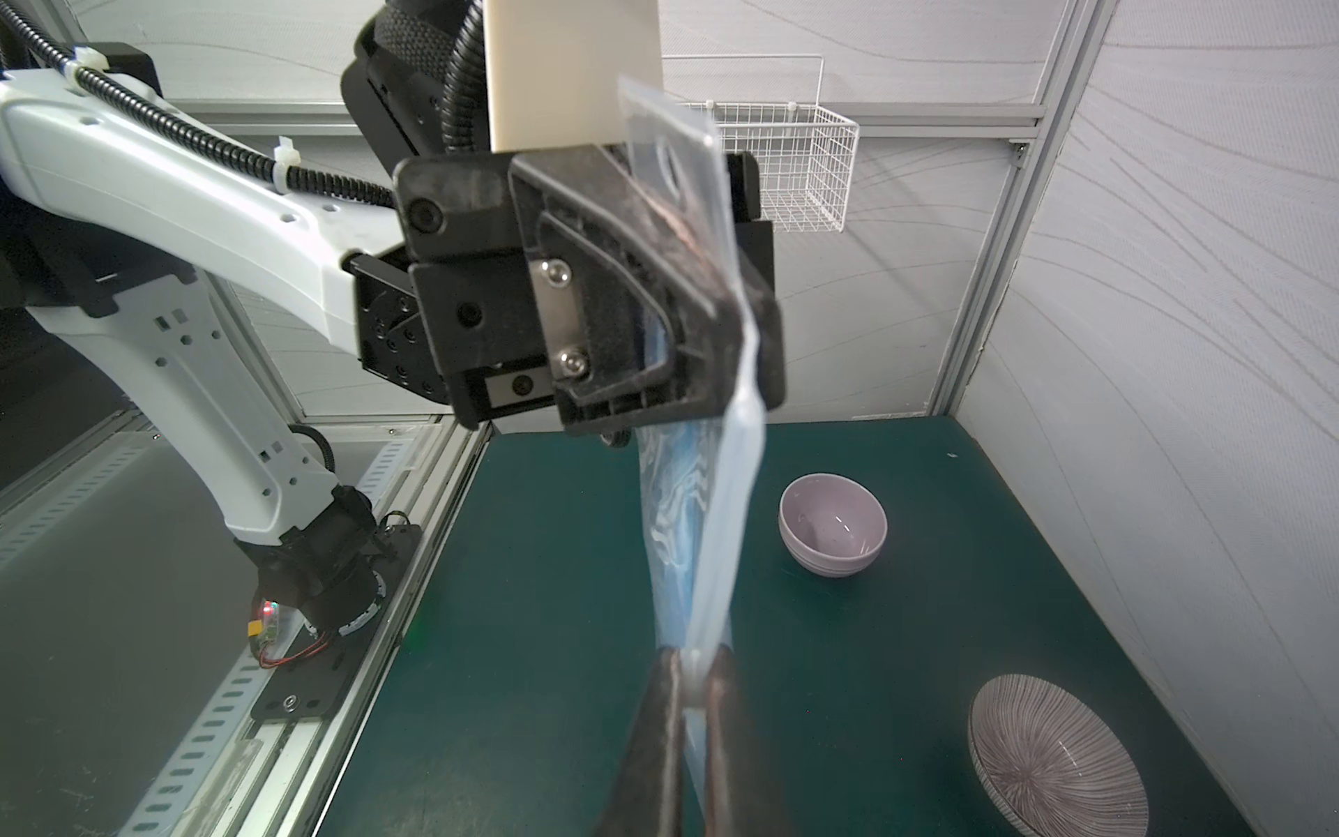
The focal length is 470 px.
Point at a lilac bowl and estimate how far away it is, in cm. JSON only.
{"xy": [830, 521], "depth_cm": 57.8}
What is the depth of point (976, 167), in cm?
58.9
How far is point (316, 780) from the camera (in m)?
0.38
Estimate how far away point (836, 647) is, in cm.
47.9
